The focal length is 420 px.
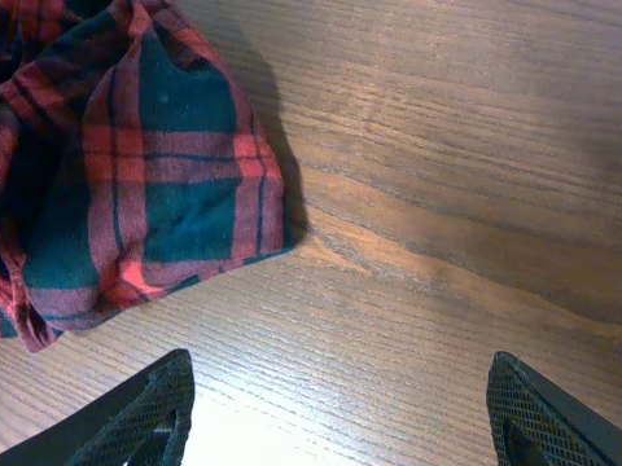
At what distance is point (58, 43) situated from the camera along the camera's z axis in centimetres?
25.5

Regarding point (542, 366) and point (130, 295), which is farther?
point (130, 295)

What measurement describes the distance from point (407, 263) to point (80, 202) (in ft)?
0.575

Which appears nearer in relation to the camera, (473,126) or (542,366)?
(542,366)

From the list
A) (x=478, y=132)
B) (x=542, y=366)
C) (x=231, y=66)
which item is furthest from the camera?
(x=231, y=66)

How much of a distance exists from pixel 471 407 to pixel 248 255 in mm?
142

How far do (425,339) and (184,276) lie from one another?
137 mm

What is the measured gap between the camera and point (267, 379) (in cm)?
23.2

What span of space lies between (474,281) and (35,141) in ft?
0.843

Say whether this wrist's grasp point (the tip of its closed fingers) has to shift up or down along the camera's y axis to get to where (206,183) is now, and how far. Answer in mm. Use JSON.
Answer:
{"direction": "up", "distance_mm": 61}

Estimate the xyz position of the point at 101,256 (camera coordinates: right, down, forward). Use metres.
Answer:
(-0.107, 0.012, 0.222)

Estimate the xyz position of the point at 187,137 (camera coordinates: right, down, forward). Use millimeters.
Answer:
(-65, -51, 228)

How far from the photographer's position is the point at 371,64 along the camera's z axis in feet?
0.873

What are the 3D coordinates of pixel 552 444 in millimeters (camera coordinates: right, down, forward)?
(39, 35, 66)

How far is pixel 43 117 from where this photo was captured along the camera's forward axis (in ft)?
0.807

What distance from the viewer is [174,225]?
0.231m

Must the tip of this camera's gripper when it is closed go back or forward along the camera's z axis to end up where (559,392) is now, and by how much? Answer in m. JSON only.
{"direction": "back", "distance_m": 0.024}

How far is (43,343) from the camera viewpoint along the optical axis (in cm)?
24.3

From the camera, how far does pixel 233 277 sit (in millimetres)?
250

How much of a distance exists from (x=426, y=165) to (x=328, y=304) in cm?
9.9

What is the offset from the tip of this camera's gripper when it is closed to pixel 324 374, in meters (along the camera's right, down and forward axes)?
(0.001, 0.042, 0.132)

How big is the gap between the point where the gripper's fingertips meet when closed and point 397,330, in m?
0.137

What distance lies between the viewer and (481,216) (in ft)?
0.755

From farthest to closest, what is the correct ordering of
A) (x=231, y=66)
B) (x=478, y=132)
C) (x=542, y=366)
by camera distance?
(x=231, y=66) > (x=478, y=132) > (x=542, y=366)

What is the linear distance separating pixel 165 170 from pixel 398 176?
12.9 cm

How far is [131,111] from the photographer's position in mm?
227
